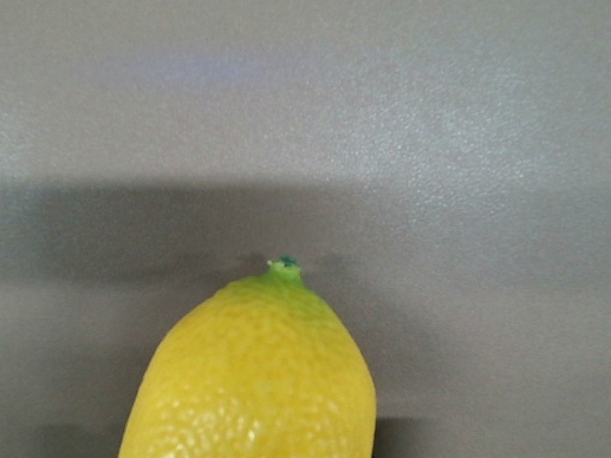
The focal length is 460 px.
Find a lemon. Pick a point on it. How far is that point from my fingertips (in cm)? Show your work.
Where the fingertips would meet: at (257, 439), depth: about 16.4 cm
Lemon: at (244, 457), depth: about 8.9 cm
Ahead = object depth - fingertip depth = 8.9 - 16.4 = -7.5 cm
Right of the fingertips: about 0.2 cm
Down from the fingertips: about -2.4 cm
Straight-line distance = sqrt(ahead^2 + right^2 + down^2) = sqrt((-7.5)^2 + 0.2^2 + (-2.4)^2) = 7.9 cm
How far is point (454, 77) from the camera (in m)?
0.127
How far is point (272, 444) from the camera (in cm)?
9.1
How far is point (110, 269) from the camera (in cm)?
13.9
